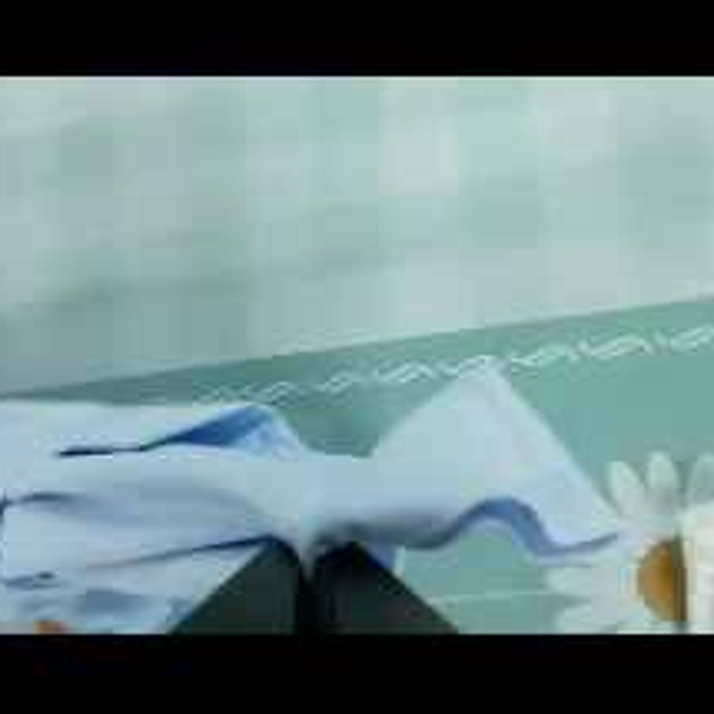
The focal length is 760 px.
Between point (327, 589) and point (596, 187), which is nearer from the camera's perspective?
point (327, 589)

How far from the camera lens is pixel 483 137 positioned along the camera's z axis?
0.42 meters

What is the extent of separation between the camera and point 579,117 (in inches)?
16.12

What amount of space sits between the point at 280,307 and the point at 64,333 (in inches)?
5.10

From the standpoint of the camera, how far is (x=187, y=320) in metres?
0.42

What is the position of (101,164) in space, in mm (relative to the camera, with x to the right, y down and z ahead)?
(-150, -113, 445)

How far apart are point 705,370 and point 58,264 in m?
0.35

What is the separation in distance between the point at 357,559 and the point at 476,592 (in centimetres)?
23.1

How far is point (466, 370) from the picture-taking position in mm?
396

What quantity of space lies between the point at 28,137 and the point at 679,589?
432mm

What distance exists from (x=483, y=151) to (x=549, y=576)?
0.22 m

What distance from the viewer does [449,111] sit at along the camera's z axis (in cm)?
42.1

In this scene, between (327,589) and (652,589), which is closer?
(327,589)

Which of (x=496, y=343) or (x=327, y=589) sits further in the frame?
(x=496, y=343)

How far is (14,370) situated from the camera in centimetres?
43.4

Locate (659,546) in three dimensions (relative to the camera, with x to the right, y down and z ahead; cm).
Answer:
(14.2, 8.9, 36.5)

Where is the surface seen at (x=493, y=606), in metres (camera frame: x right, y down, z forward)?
(0.067, 0.123, 0.375)

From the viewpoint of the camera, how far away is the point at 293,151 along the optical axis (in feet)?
1.41

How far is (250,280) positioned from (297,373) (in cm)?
5.9

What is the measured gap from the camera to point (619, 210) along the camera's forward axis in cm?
39.8

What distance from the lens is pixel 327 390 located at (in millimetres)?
406
